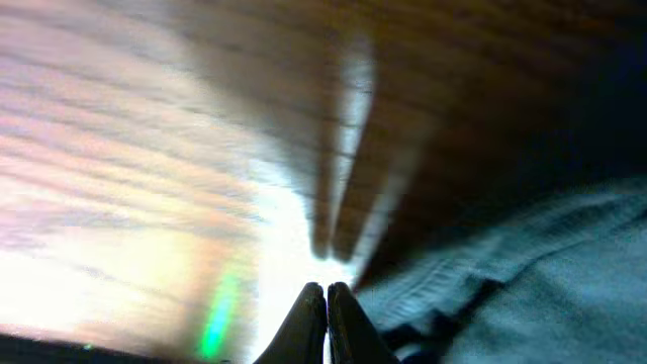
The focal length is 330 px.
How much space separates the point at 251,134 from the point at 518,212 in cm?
5.8

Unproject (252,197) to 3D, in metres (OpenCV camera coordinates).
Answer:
(-0.017, 0.004, 0.076)

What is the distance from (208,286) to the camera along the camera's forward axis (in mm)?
120

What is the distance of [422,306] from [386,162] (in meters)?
0.064

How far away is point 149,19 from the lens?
4.7cm

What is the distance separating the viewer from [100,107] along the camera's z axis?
2.39 inches

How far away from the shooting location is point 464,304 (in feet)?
0.336

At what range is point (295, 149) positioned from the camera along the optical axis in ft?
0.209

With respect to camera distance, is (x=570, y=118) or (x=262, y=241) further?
(x=262, y=241)

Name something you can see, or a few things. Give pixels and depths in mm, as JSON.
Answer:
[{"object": "table", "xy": [152, 152], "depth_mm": 68}]

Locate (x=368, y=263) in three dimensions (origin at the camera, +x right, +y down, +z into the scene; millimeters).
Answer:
(12, 23, 94)

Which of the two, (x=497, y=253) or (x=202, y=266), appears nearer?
(x=497, y=253)

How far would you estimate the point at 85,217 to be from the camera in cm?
9.2

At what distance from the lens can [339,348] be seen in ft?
0.236

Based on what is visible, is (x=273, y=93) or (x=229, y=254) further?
(x=229, y=254)

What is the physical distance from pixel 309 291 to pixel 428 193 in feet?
0.129

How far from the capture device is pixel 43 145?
0.231ft
